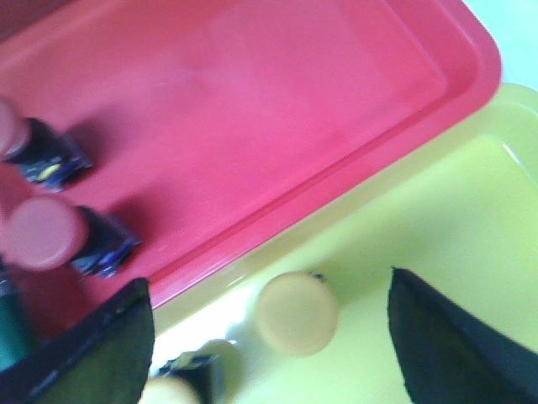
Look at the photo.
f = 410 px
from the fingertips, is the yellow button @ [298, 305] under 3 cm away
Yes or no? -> no
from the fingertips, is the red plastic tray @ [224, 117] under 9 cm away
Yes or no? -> no
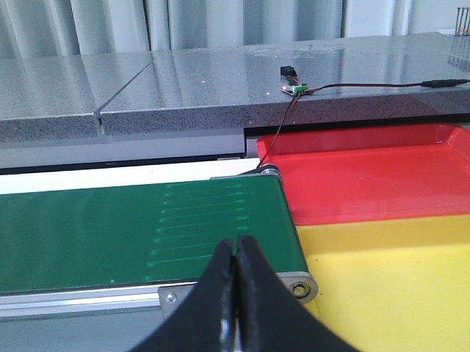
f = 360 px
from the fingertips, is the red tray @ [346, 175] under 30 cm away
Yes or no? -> no
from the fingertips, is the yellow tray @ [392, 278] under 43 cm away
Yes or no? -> yes
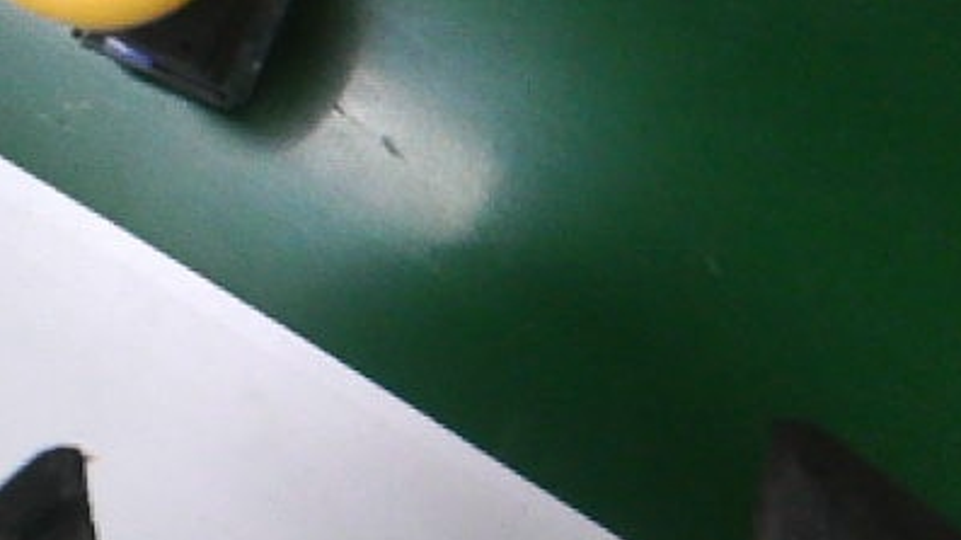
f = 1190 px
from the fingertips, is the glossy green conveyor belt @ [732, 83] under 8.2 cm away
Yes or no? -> no
